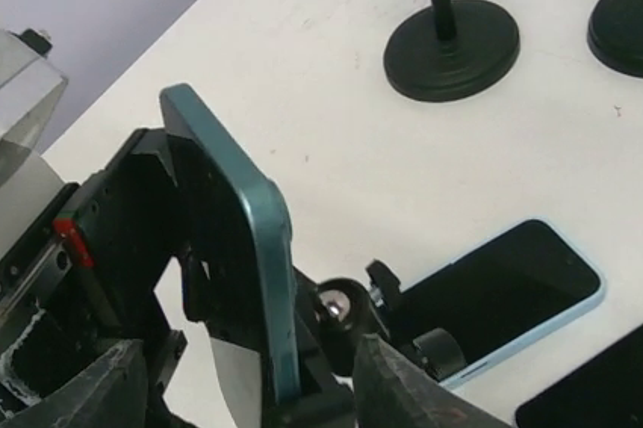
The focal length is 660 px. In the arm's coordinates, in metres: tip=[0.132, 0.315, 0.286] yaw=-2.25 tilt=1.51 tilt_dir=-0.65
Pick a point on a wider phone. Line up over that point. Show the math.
Wider phone: at (522, 285)
Spot straight below the gripper: (311, 416)
Gap right in the image ≈ 0.075 m
Gap up in the image ≈ 0.166 m
Image right, in the arm's axes = (cos(yaw), sin(yaw)) = (cos(-2.25), sin(-2.25)) = (-0.628, -0.778)
Image up, in the arm's axes = (-sin(yaw), cos(yaw)) = (0.778, -0.628)
Move = gap right × image right + gap up × image up = 0.075 × (-0.628, -0.778) + 0.166 × (0.778, -0.628) = (0.082, -0.163) m
Goal = tip + move = (0.132, 0.315) + (0.082, -0.163) = (0.214, 0.152) m
Distance to move = √(0.082² + (-0.163)²) = 0.182 m
Lined up before the move (within 0.02 m)? 0.182 ≥ 0.02, so no
